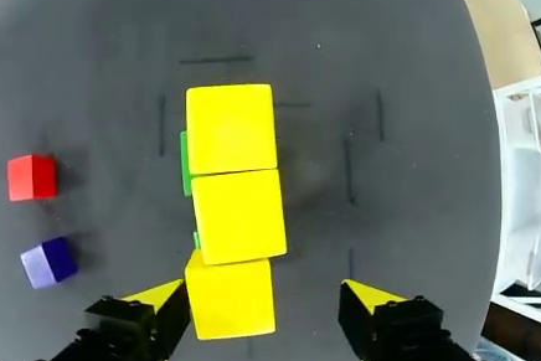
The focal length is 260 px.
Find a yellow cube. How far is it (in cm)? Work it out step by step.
Position in the image: (228, 118)
Edges: (187, 132), (273, 125)
Size in the image = √((273 − 187)² + (132 − 125)²) = 86 px
True size ≈ 2.8 cm
Depth = focal length × true size ÷ size in the image = 260 × 2.8 ÷ 86 = 8.5 cm
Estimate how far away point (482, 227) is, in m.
0.205
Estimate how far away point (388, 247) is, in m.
0.189
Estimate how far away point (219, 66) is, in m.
0.167
